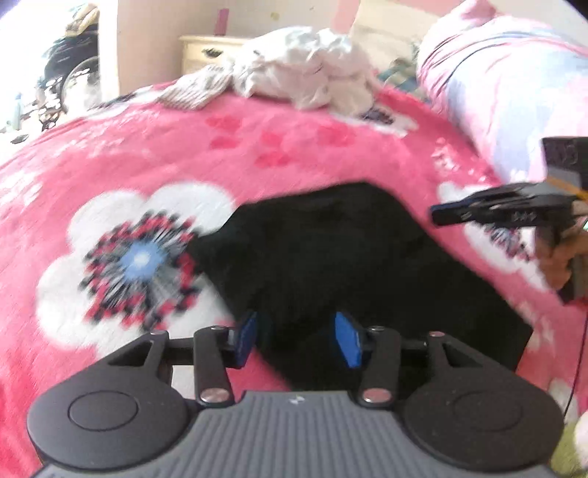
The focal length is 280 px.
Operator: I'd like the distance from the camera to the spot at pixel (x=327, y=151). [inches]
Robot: approx. 16.6 in
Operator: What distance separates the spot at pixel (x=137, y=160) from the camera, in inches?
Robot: approx. 13.1 in
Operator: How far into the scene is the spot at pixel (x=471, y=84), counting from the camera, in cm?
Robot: approx. 52.5 cm
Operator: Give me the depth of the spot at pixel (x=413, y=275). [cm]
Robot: approx. 25.0 cm
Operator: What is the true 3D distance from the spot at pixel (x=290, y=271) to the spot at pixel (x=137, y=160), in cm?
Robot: approx. 28.8 cm
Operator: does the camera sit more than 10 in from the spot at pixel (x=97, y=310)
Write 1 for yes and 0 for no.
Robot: 0
